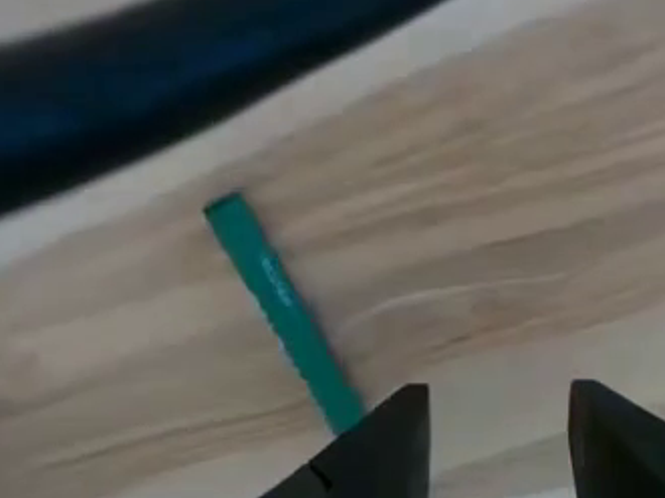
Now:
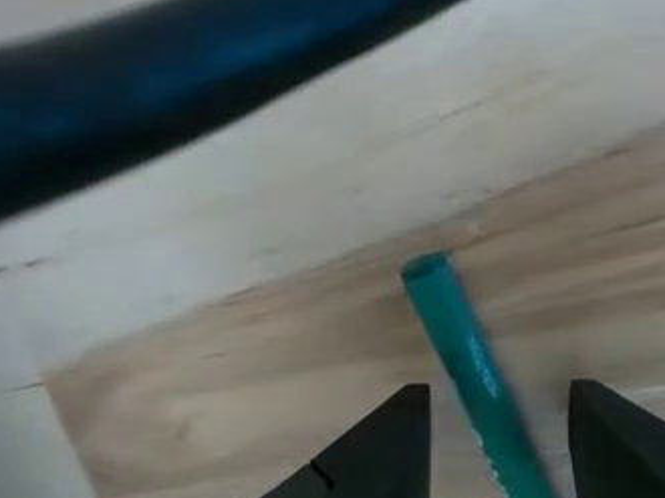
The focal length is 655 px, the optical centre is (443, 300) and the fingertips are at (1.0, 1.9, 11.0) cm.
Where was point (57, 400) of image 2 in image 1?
out of view
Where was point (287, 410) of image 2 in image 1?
[124, 334]
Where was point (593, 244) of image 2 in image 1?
[362, 177]
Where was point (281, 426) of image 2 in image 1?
[120, 349]
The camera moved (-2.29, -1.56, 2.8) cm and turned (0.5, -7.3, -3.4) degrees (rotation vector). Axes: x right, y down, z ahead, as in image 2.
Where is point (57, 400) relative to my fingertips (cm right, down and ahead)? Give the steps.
Same point in image 1: out of view, so can't triangulate
Estimated depth ≈ 12.8 cm
Right of the camera = (x − centre x) × depth ÷ focal length = (57 − 443) × 12.8 ÷ 655 = -7.5 cm
Down from the camera = (y − centre y) × depth ÷ focal length = (400 − 300) × 12.8 ÷ 655 = 2.0 cm
From the fingertips = (right, down, depth) − fingertips = (-7.5, 2.0, 12.8) − (1.0, 1.9, 11.0) = (-8.5, 0.1, 1.8) cm
If I closed now, would that point be between the fingertips? no
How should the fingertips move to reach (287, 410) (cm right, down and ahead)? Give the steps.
Same point in image 1: (124, 334)
Lens distortion: small
Corrected for the turn = (124, 334) rotated by (-0.5, 7.3, 3.4) degrees = (220, 322)
Parallax in y = 322 − 410 = -88 px
Pixels from centre = 322 − 300 = 22 px
Depth = (focal length × move down − pixels from centre × move ahead) ÷ parallax = (655 × (-1.56) − 22 × 2.8) ÷ (-88) = (-1021.8 − 61.6) ÷ (-88) = -1083.4 ÷ (-88) = 12.3 cm
Right of the camera = (x − centre x) × depth ÷ focal length = (287 − 443) × 12.3 ÷ 655 = -2.9 cm
Down from the camera = (y − centre y) × depth ÷ focal length = (410 − 300) × 12.3 ÷ 655 = 2.1 cm
From the fingertips = (right, down, depth) − fingertips = (-2.9, 2.1, 12.3) − (1.0, 1.9, 11.0) = (-3.9, 0.2, 1.3) cm
If I closed now, would that point be between the fingertips? maybe
